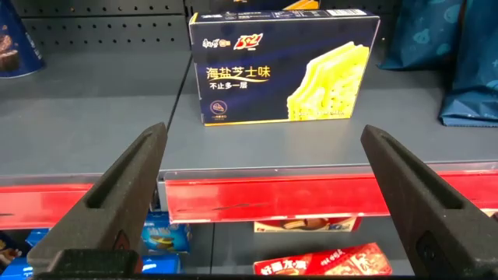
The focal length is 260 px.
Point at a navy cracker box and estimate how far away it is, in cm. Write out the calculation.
Position in the image: (281, 59)
Opposite edges: (195, 70), (366, 61)
Span in the image = √((366 − 195)² + (70 − 61)²) = 171 px
Actual span ≈ 16.2 cm
Distance = focal length × actual span / span in the image = 260 × 16.2 / 171 = 24.6 cm
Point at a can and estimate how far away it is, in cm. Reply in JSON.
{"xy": [21, 61], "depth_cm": 36.8}
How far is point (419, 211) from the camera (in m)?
0.082
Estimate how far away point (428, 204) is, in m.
0.078
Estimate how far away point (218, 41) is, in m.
0.222
